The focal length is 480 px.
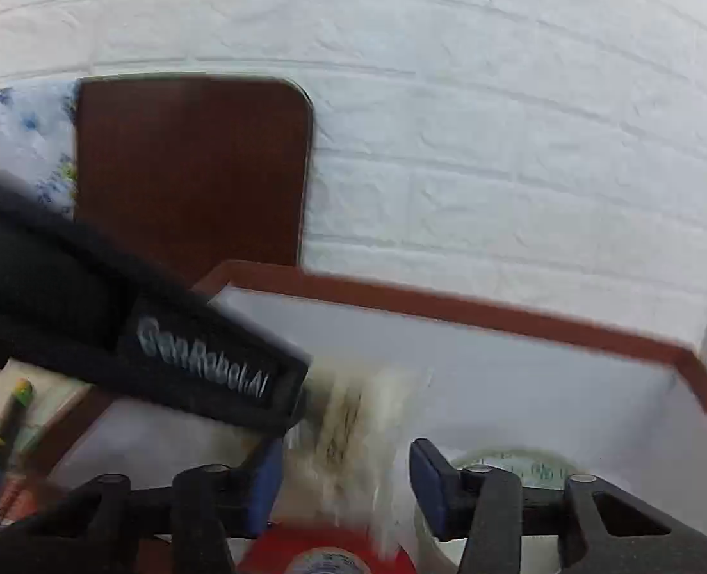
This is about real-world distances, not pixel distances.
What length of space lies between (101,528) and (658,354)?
28.7 cm

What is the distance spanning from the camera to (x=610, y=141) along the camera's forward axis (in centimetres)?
39.2

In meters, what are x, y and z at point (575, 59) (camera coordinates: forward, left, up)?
(0.369, -0.202, 0.214)

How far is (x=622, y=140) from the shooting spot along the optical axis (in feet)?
1.29

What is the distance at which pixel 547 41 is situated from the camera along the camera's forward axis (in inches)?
14.32

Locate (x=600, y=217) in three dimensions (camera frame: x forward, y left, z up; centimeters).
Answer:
(41.5, -23.8, 7.2)

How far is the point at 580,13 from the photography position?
0.35m

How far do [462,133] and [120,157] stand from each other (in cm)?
29.0

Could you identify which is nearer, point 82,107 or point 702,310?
point 82,107

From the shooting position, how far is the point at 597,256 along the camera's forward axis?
427mm

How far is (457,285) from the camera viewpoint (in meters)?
0.43

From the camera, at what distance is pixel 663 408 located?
243 millimetres

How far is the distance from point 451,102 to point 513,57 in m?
0.07

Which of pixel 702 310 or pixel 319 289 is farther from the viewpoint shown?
pixel 702 310

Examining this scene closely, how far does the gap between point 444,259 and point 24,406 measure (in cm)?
36.6

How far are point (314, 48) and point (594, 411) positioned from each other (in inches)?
13.54

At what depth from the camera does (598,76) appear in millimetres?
374

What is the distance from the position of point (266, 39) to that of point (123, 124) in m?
0.14

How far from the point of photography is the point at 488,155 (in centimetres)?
39.6

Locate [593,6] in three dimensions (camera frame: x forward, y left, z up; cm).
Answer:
(35.1, -22.4, 27.2)

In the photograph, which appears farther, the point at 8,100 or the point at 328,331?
the point at 8,100

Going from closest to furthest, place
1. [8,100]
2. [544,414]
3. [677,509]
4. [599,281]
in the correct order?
1. [677,509]
2. [544,414]
3. [8,100]
4. [599,281]

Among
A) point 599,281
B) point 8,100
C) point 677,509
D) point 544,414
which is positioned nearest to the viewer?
point 677,509
